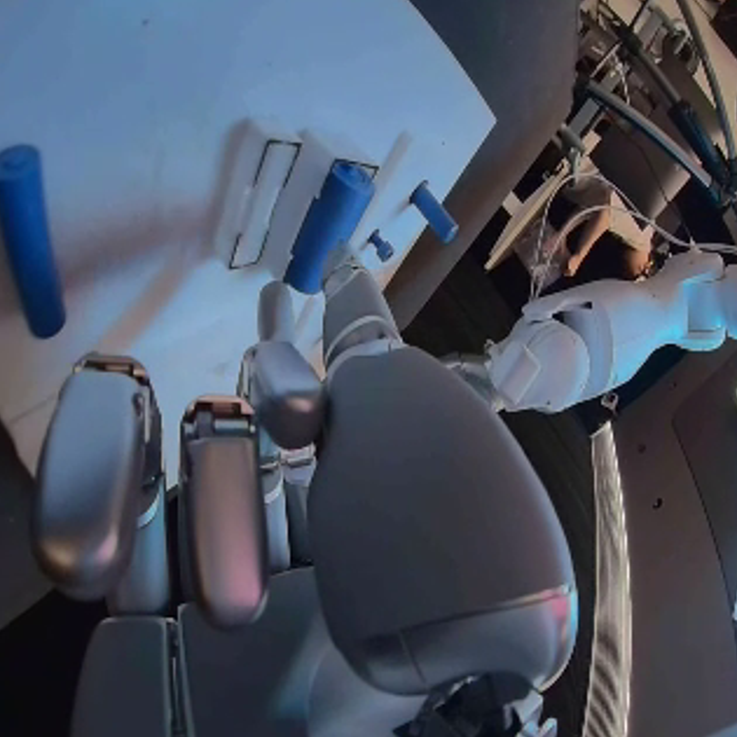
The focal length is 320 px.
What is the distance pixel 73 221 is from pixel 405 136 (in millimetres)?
183

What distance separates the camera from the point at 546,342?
32.4 centimetres

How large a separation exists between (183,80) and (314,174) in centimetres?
6.3

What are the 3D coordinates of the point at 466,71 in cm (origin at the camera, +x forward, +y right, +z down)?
(17.7, 7.1, -16.3)

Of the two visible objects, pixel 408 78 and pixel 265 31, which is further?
pixel 408 78

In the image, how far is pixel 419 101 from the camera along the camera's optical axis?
16.7 centimetres

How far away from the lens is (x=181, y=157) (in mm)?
87

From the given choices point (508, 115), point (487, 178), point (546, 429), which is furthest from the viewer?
point (546, 429)

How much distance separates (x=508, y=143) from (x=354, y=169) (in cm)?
34.5

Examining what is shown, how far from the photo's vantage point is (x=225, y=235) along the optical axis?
0.124 m

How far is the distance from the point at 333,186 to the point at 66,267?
109 millimetres

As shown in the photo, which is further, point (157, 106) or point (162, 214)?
point (162, 214)

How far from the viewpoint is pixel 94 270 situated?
85mm

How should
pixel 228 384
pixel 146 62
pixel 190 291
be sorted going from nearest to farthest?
pixel 146 62 < pixel 190 291 < pixel 228 384

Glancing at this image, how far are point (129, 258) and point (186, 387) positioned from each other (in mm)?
112

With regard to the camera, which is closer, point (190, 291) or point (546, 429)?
point (190, 291)

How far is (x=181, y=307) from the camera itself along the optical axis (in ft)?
0.455

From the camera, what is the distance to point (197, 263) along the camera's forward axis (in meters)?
0.129

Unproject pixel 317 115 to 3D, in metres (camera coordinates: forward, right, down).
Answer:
(0.121, -0.021, -0.089)

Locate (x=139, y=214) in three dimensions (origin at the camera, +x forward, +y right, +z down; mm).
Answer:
(88, -80, -45)

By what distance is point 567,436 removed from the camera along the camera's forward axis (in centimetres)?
223.4

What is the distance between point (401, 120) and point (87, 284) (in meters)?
0.175

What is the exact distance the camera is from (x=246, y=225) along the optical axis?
12.3 cm
